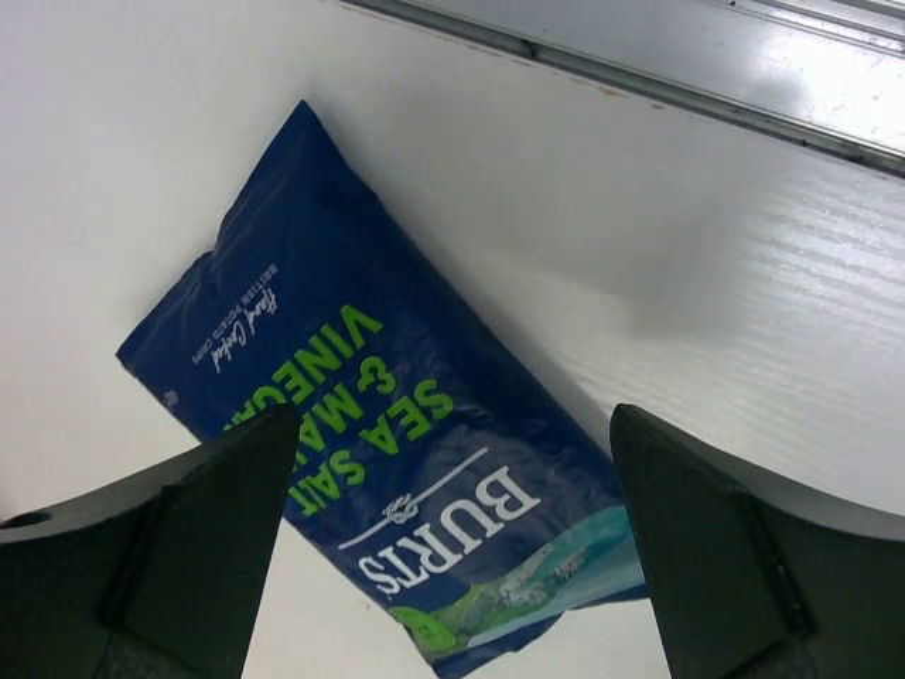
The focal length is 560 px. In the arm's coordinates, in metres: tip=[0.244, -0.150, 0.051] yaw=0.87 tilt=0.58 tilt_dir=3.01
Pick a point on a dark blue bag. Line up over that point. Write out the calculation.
Dark blue bag: at (450, 488)
Going straight down, the gripper lands at: (479, 379)
Error right in the image: about -0.008 m
Error up in the image: about -0.038 m
Image right, in the arm's axes = (cos(yaw), sin(yaw)) = (cos(0.87), sin(0.87)) = (0.645, 0.764)
Image up, in the arm's axes = (-sin(yaw), cos(yaw)) = (-0.764, 0.645)
Move = error right * image right + error up * image up = -0.008 * (0.645, 0.764) + (-0.038) * (-0.764, 0.645) = (0.024, -0.031) m
Target = tip + move = (0.244, -0.150) + (0.024, -0.031) = (0.268, -0.181) m
Length of the move = sqrt(0.024^2 + (-0.031)^2) = 0.039 m
Lined up already (within 0.02 m)? 0.039 >= 0.02, so no
